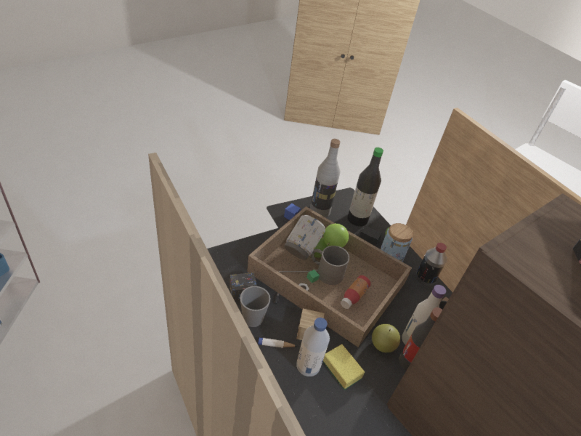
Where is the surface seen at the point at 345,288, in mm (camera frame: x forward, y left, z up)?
(1403, -168, -217)

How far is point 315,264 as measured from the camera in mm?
1462

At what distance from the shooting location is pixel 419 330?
3.742 ft

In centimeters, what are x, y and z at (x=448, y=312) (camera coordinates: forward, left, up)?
(86.3, -29.7, -17.8)

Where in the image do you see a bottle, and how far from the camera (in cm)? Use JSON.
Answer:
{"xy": [366, 191], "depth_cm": 151.2}

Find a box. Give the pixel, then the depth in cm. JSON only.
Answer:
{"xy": [240, 283], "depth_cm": 131.3}

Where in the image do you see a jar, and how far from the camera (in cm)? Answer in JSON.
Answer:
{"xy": [304, 237], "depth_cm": 136.2}

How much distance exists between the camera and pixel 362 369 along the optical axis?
3.990 ft

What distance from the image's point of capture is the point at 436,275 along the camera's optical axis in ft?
4.67

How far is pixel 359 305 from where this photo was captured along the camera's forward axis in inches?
53.68

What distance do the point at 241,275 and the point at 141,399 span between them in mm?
813

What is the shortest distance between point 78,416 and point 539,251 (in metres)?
1.67

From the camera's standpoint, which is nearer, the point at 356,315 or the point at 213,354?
the point at 213,354

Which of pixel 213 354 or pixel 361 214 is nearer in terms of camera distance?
pixel 213 354

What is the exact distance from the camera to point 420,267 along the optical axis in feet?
4.75

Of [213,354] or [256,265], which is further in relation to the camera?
[256,265]

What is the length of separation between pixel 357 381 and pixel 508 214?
0.78 m

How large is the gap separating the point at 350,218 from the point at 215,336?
78.3cm

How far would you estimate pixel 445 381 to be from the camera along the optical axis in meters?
0.94

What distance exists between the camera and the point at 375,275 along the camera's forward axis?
4.788 ft
